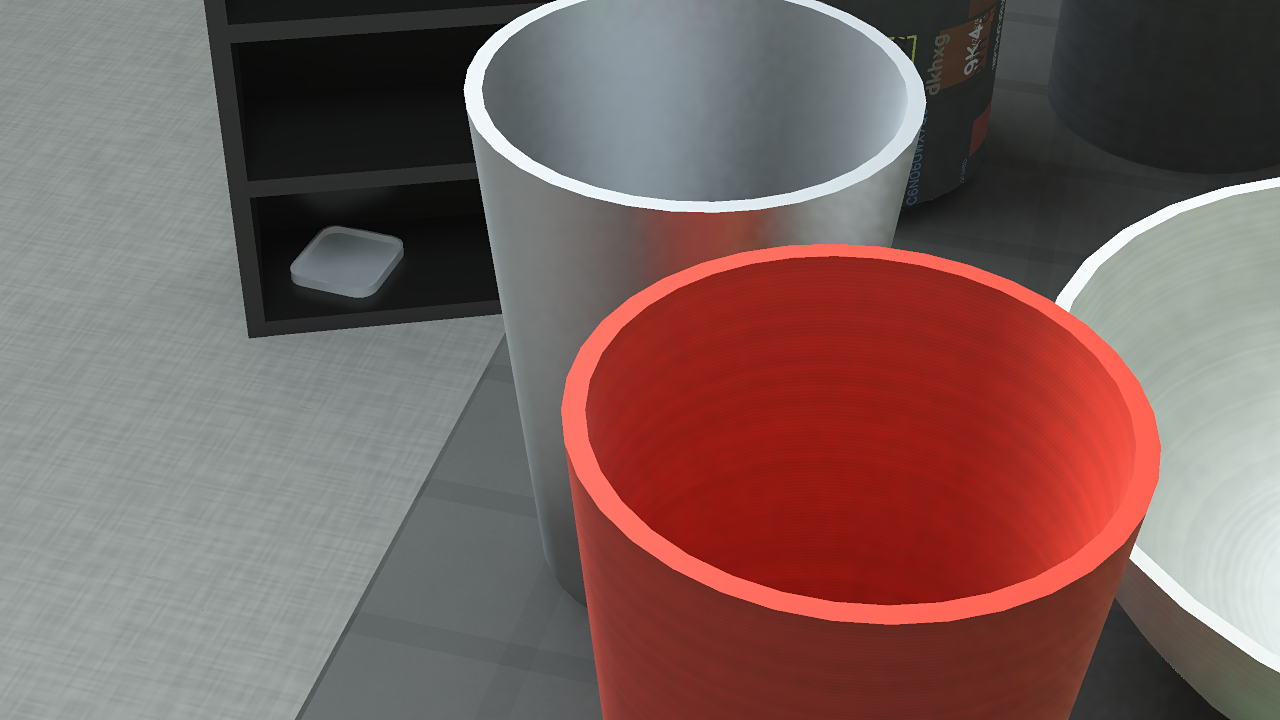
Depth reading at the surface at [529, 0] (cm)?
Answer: From the lens, the surface at [529, 0] is about 172.6 cm away.
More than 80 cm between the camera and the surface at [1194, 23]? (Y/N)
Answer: N
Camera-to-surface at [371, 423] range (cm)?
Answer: The distance from the camera to the surface at [371, 423] comes out to 178.4 cm.
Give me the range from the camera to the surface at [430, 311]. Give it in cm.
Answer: The surface at [430, 311] is at a depth of 190.3 cm.
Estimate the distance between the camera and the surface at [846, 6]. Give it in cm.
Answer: The camera is separated from the surface at [846, 6] by 44.6 cm.
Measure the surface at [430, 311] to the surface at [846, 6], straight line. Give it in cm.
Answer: Measured point to point, the surface at [430, 311] and the surface at [846, 6] are 147.8 cm apart.
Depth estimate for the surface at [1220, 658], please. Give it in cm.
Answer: The surface at [1220, 658] is at a depth of 30.5 cm.
